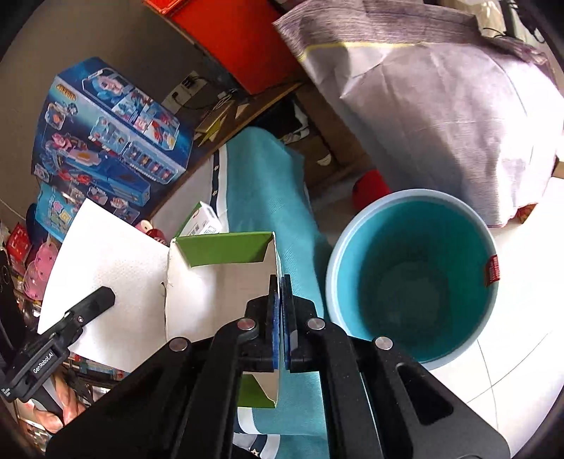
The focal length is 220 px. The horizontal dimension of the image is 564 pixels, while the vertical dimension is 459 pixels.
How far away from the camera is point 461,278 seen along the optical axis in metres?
0.259

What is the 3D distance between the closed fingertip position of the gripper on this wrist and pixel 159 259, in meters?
0.117

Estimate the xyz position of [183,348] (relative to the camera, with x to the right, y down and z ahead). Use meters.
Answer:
(-0.033, 0.042, 0.061)

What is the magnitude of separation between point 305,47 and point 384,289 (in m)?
0.535

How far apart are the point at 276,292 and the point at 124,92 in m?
0.714

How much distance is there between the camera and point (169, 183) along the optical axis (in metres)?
0.589

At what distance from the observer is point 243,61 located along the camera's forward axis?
42.6 centimetres

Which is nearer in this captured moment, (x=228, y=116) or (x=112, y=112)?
(x=112, y=112)

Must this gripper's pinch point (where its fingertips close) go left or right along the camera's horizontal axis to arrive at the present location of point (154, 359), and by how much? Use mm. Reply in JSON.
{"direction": "left", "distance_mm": 42}

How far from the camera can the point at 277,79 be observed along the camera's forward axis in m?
0.477

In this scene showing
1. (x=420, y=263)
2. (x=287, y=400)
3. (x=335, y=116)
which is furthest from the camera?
(x=335, y=116)

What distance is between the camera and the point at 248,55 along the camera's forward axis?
415 mm

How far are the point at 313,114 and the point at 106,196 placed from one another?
27.23 inches

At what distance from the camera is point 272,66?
0.449 metres

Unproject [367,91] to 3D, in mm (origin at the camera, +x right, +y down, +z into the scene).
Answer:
(171, -261, 333)

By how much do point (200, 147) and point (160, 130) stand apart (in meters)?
0.139

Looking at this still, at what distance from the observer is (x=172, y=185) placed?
0.590 m

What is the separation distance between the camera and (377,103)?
31.7cm

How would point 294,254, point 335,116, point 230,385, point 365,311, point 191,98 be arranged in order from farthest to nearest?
1. point 191,98
2. point 335,116
3. point 365,311
4. point 294,254
5. point 230,385

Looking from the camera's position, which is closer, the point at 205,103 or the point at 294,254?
the point at 294,254

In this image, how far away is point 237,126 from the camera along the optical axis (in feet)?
1.627

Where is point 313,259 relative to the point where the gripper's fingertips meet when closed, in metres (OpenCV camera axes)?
(0.051, 0.011, 0.187)

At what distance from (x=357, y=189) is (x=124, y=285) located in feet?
2.204

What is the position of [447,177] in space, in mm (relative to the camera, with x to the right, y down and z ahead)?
(249, -74, 244)

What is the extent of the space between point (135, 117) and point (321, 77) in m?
0.492

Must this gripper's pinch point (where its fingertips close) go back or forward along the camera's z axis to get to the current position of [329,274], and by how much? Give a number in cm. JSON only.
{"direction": "forward", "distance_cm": 15.0}

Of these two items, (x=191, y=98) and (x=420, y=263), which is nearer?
(x=420, y=263)
